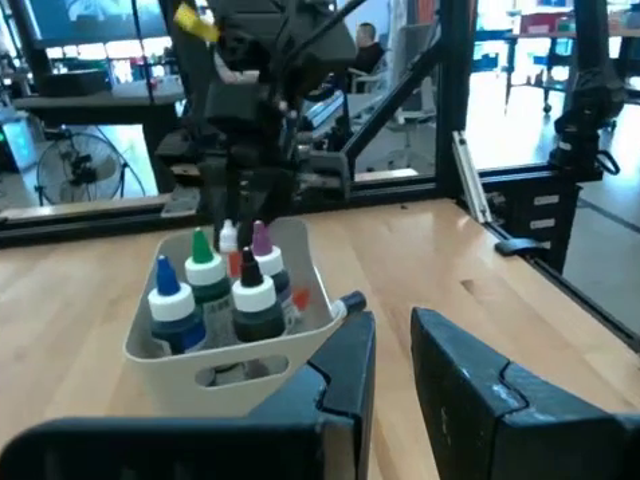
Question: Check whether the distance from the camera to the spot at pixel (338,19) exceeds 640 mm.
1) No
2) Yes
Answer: 1)

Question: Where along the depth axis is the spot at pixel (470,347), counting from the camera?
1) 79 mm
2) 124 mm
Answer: 1)

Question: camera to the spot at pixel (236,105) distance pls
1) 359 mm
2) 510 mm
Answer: 1)

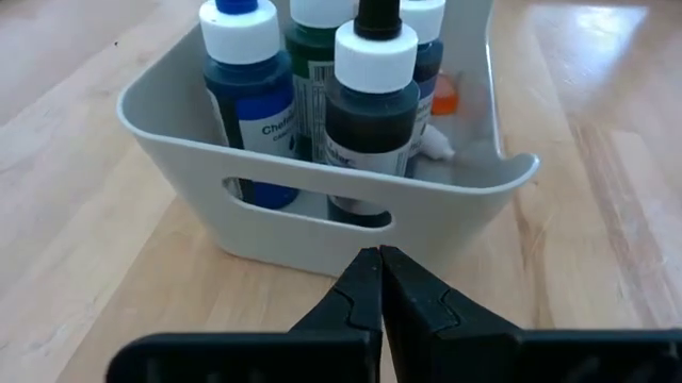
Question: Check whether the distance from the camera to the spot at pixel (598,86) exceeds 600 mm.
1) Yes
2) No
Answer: 2)

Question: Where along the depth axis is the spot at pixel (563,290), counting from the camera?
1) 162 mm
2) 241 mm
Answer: 1)

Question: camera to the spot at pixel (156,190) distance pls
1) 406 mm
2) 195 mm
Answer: 2)

